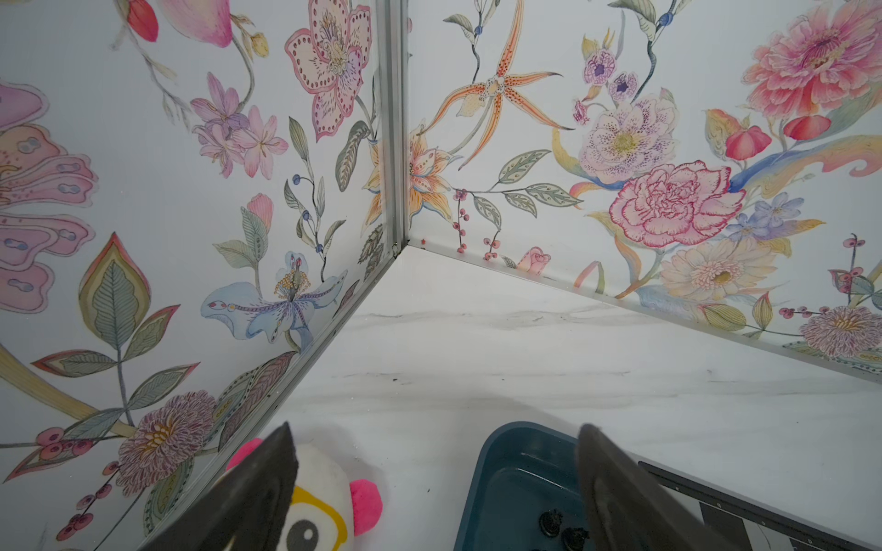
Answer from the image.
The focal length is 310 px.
Which gripper side, left or right, should face away from the plush toy seen at column 335, row 509 for a sideways push, as the camera sees it? right
If a cloth is pulled across the picture starting from the left edge, which gets covered first: the plush toy seen at column 335, row 509 or the black pawn seen at column 549, row 519? the plush toy
